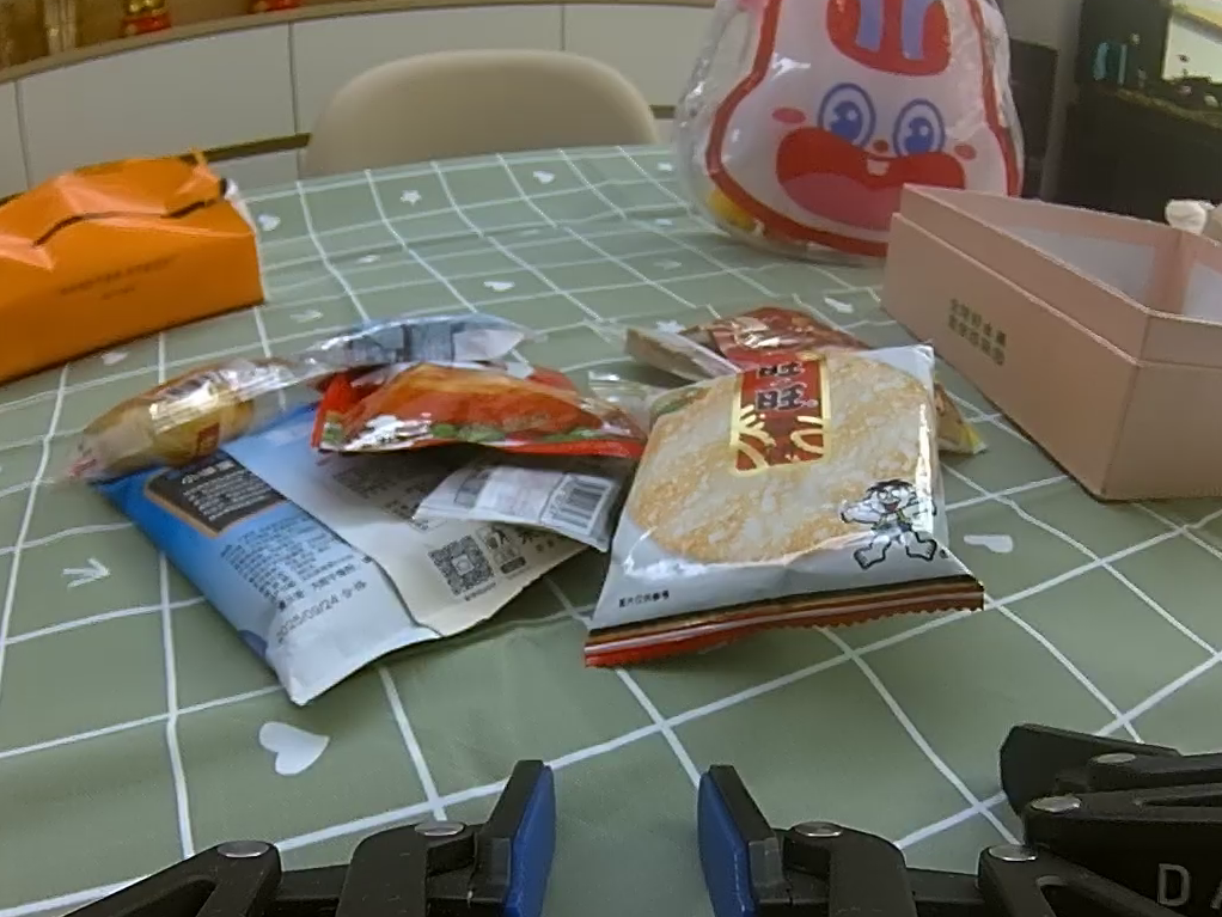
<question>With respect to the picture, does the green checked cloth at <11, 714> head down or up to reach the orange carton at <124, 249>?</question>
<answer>Up.</answer>
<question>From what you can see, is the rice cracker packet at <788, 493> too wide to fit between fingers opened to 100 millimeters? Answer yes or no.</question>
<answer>No.</answer>
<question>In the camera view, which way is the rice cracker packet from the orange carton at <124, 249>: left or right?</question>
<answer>Right.</answer>
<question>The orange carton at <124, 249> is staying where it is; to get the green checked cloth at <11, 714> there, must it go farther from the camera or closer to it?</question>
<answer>Farther.</answer>
